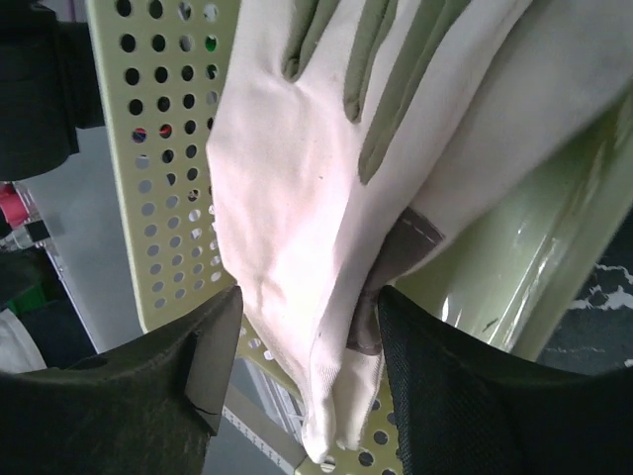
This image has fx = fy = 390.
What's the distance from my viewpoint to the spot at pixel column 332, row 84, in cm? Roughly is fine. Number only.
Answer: 15
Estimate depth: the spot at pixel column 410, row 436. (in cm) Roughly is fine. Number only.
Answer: 10
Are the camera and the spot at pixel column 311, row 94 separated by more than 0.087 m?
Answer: yes
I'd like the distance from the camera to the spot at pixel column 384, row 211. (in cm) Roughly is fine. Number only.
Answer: 12
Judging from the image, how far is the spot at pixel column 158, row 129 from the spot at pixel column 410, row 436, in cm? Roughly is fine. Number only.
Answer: 19
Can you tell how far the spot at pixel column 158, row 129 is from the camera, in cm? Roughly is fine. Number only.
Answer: 21
